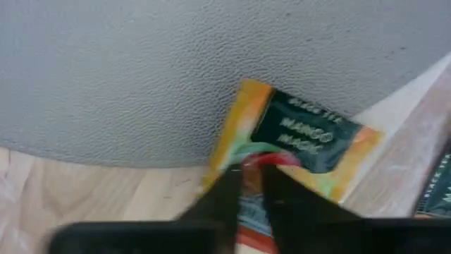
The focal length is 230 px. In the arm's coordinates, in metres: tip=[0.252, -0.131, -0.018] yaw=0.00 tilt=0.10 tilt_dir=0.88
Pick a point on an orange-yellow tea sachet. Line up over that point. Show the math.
Orange-yellow tea sachet: at (303, 134)
Spot straight below the gripper: (248, 169)
Gap right in the image ~ 0.019 m
Gap up in the image ~ 0.022 m
Image right, in the arm's axes = (cos(yaw), sin(yaw)) = (cos(0.00), sin(0.00)) = (1.000, 0.000)
Image up, in the arm's axes = (-sin(yaw), cos(yaw)) = (0.000, 1.000)
Move = gap right * image right + gap up * image up = 0.019 * (1.000, 0.000) + 0.022 * (0.000, 1.000) = (0.019, 0.022) m
New position = tip + move = (0.252, -0.131) + (0.019, 0.022) = (0.271, -0.109) m
Length of the move = sqrt(0.019**2 + 0.022**2) = 0.029 m
Already lined up (within 0.02 m)? 0.029 >= 0.02, so no
